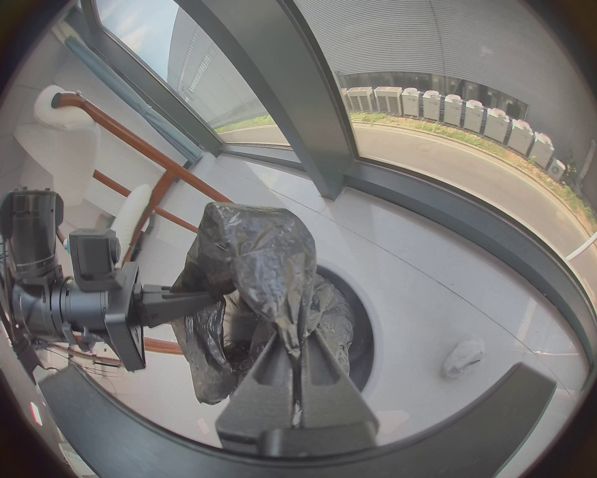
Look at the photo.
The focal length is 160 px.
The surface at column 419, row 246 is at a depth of 345 mm.
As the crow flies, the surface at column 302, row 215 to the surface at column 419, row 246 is 380 mm.
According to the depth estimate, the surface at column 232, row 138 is 1127 mm from the camera.
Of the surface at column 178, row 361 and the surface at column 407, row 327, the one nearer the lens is the surface at column 407, row 327.
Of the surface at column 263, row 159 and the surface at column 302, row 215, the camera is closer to the surface at column 302, row 215.
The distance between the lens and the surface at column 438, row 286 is 288 mm.
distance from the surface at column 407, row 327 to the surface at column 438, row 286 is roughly 117 mm
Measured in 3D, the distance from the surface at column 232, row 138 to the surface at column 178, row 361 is 1528 mm.
